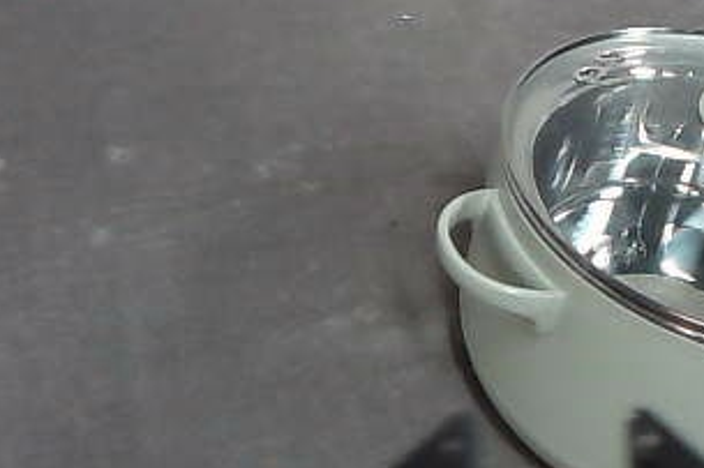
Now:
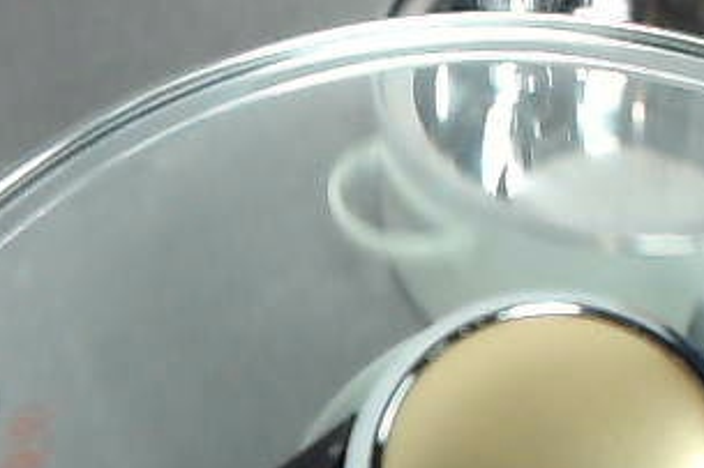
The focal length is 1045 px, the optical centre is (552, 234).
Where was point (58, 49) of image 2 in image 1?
[193, 58]
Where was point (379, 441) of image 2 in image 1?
moved
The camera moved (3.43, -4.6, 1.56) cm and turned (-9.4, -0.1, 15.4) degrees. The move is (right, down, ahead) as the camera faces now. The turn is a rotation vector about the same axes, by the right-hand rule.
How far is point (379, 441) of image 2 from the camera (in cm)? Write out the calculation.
Same point in image 1: it moved, so can't triangulate
Depth by eye ≈ 10.9 cm
